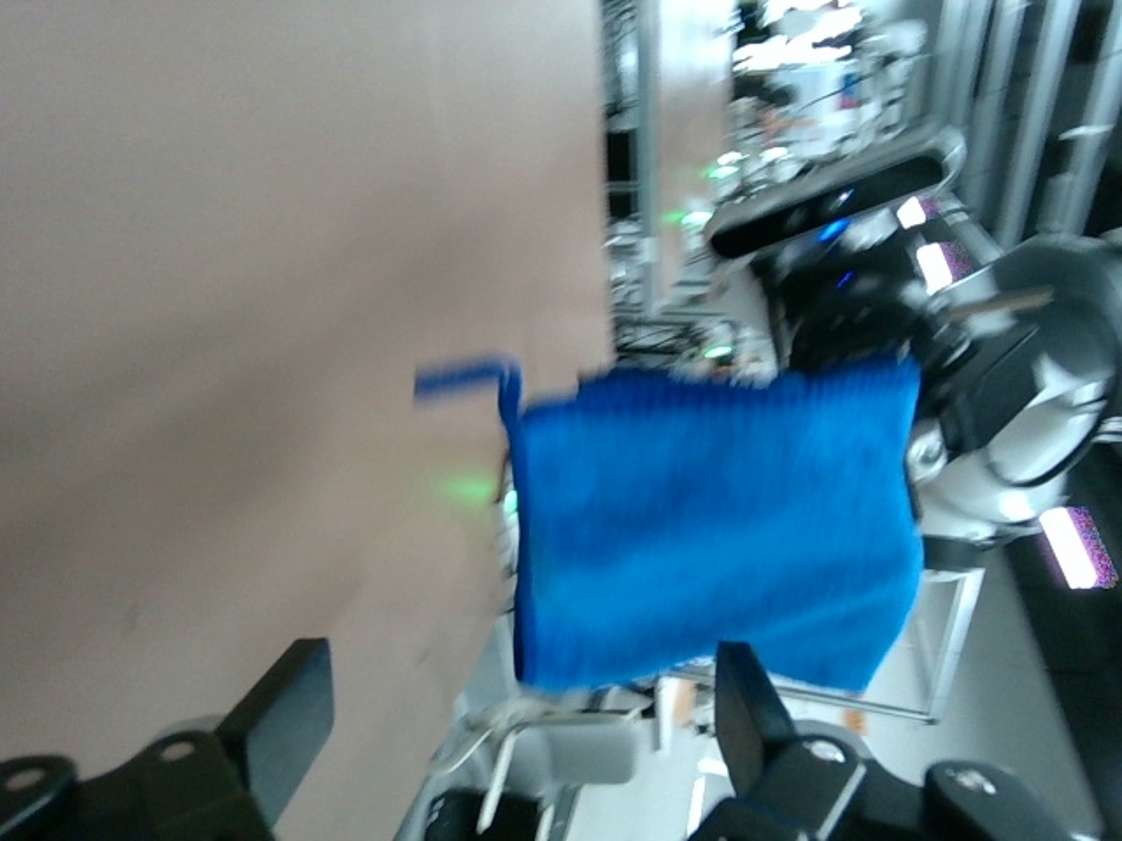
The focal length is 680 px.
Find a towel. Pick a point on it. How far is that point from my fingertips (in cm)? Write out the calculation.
Where the fingertips would meet: at (523, 684), depth ~ 16.4 cm
Towel: at (717, 537), depth ~ 21.1 cm
Ahead = object depth - fingertip depth = 21.1 - 16.4 = 4.7 cm
Right of the fingertips ~ 5.7 cm
Down from the fingertips ~ -2.8 cm
Distance = sqrt(ahead**2 + right**2 + down**2) = sqrt(4.7**2 + 5.7**2 + (-2.8)**2) = 7.9 cm
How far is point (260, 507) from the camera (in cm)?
58.2
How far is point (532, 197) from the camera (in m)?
1.152
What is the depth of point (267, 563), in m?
0.594
